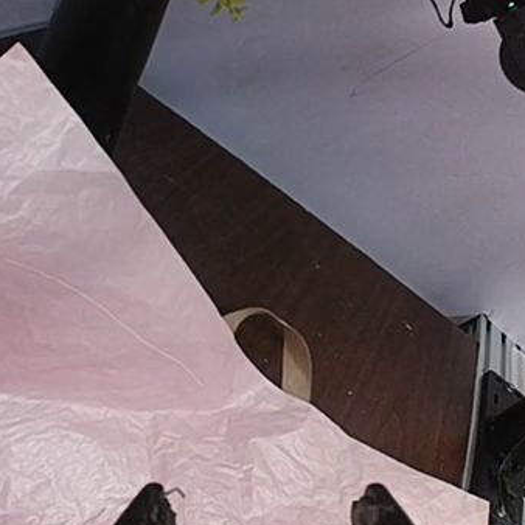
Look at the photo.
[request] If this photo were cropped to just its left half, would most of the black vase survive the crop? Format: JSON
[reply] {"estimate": "yes"}
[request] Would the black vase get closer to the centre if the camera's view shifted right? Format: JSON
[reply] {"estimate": "no"}
